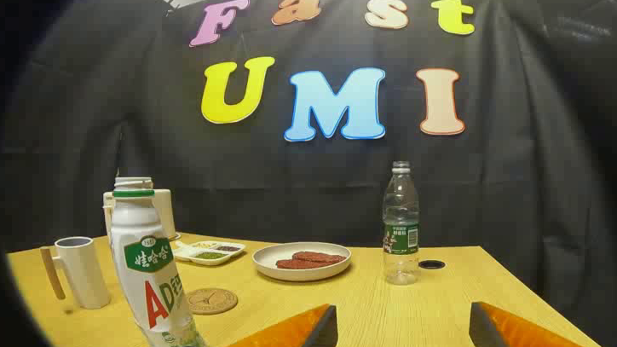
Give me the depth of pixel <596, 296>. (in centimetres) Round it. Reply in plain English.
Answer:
Pixel <596, 296> has a depth from the camera of 35 cm.
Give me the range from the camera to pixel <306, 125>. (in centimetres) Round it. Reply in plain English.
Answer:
The z-distance from the camera to pixel <306, 125> is 100 cm.
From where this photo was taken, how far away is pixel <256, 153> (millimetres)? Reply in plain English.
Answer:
Pixel <256, 153> appears at a camera distance of 1042 mm.
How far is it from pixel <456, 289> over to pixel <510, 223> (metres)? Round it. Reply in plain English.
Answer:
The real-world distance between pixel <456, 289> and pixel <510, 223> is approximately 0.55 m.
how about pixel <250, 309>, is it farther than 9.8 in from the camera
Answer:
Yes
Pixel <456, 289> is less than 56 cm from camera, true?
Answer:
Yes
